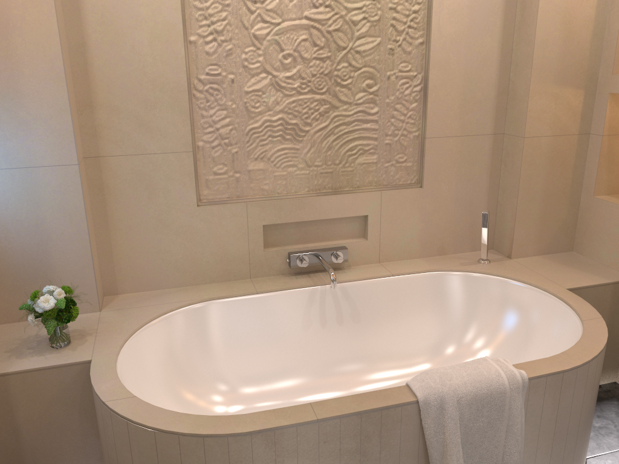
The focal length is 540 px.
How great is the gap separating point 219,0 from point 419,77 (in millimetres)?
937

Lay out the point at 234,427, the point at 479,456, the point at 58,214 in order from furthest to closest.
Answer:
the point at 58,214, the point at 479,456, the point at 234,427

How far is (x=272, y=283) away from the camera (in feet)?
7.92

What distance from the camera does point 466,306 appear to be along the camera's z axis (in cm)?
253

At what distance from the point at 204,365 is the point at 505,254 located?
157 cm

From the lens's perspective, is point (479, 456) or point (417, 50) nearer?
point (479, 456)

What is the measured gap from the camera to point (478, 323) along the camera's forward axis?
2506 millimetres

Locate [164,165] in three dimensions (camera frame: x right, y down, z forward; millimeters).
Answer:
(-598, -273, 2213)

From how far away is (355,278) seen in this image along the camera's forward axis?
2457 millimetres

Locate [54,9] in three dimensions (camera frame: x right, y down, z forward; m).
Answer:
(-0.86, -0.75, 1.81)

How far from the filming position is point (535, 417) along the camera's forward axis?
174 cm

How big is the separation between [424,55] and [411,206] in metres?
0.69

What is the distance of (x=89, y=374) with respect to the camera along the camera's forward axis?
6.00 feet

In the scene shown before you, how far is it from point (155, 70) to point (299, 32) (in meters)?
0.61

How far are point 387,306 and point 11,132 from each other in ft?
5.51

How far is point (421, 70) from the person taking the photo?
95.7 inches

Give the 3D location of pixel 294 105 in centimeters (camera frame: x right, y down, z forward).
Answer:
(-7, -55, 231)

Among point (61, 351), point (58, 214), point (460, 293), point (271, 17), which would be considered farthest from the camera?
point (460, 293)

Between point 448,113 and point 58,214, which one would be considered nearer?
point 58,214

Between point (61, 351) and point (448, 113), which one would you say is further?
point (448, 113)

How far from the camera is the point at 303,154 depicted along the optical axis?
2391 mm

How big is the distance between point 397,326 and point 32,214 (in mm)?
1598

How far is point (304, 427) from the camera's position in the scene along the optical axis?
149cm
